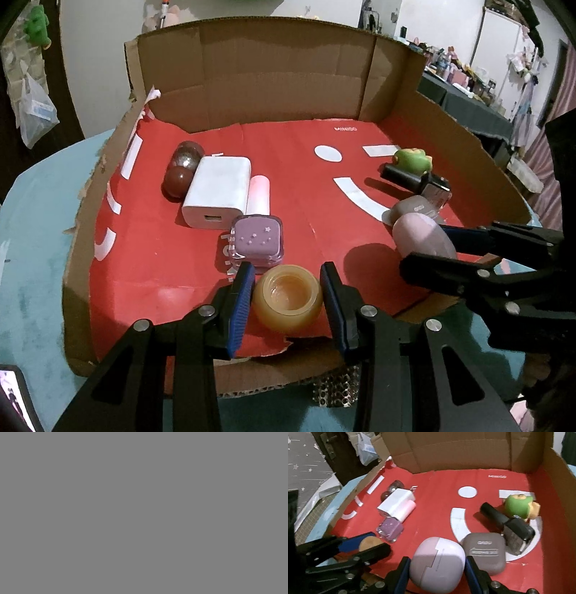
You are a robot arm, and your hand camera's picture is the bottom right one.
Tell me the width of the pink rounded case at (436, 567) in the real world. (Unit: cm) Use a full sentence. Side to side, the width of the pink rounded case at (436, 567) is about 4.5 centimeters.
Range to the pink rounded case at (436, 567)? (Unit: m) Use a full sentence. The distance from the camera to the pink rounded case at (436, 567) is 0.100 meters.
